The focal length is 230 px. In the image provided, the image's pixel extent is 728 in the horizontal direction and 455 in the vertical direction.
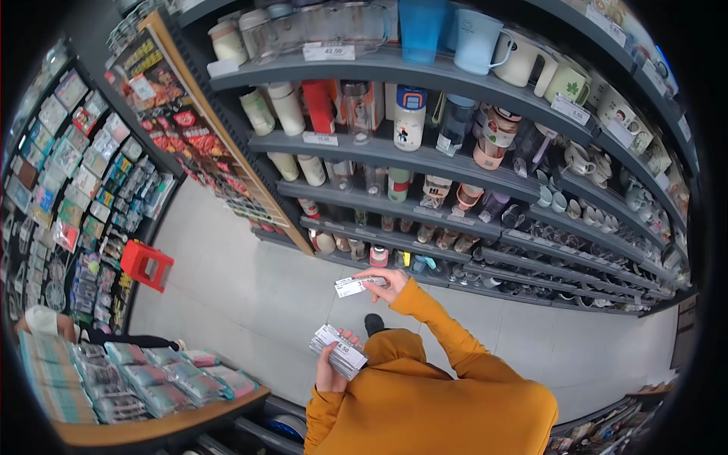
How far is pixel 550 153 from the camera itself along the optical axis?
41.5cm

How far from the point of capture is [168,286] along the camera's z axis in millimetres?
1653

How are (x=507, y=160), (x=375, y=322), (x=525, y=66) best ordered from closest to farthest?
(x=525, y=66) → (x=507, y=160) → (x=375, y=322)

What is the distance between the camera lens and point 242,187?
30.63 inches

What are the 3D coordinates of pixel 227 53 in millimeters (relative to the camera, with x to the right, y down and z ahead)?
(-289, -421, 365)

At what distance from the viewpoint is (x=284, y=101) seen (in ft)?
1.75

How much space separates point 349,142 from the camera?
605mm

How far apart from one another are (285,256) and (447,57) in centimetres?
159.4

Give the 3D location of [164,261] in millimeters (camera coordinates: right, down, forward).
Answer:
(-1787, 282, 1684)

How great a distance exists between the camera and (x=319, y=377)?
381 millimetres

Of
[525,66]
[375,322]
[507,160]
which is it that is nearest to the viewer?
[525,66]

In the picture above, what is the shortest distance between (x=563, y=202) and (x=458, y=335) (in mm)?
557

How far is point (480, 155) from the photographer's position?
49.3 cm

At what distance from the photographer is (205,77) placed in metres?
0.39

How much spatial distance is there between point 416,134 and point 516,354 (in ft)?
5.20

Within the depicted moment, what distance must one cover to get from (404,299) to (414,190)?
1.694ft

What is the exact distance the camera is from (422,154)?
1.868 ft

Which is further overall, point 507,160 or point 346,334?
point 507,160

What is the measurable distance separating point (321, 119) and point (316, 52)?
0.22 m

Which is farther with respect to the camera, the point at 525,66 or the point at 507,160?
the point at 507,160

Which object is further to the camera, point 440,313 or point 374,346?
point 374,346

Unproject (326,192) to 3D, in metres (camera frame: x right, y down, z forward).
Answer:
(-0.095, -0.155, 0.902)

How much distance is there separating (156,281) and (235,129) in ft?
6.68
